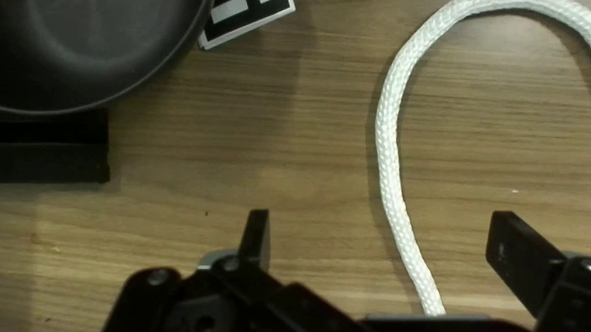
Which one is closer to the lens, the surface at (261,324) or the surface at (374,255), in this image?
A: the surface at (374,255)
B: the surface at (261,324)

B

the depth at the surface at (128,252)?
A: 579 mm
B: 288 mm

B

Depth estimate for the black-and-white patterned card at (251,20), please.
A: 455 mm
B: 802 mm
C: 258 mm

C

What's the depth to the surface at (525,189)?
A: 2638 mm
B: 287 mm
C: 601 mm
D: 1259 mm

B

